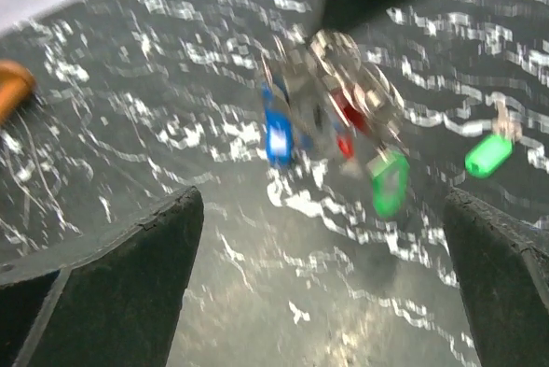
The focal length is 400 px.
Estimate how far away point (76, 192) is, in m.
0.340
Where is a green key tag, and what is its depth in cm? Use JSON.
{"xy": [487, 156], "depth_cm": 33.1}
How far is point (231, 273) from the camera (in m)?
0.281
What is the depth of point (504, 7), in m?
0.490
